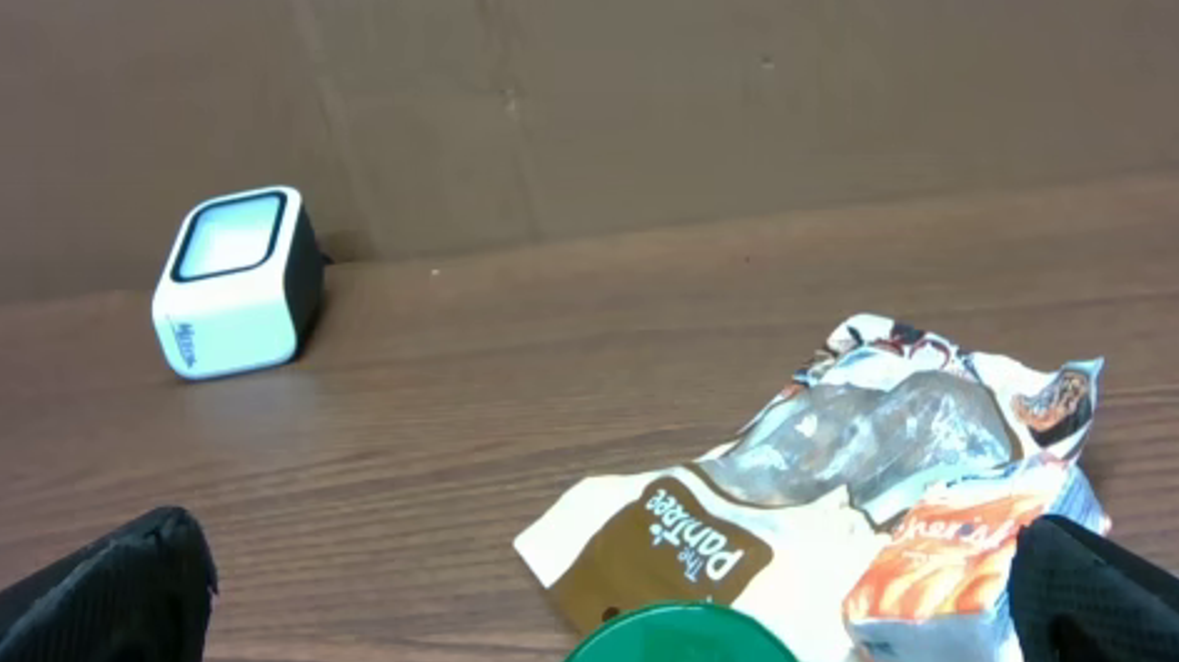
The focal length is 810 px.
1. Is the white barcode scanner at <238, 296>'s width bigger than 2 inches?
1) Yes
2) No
1
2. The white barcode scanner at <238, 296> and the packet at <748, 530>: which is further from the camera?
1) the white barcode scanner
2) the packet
1
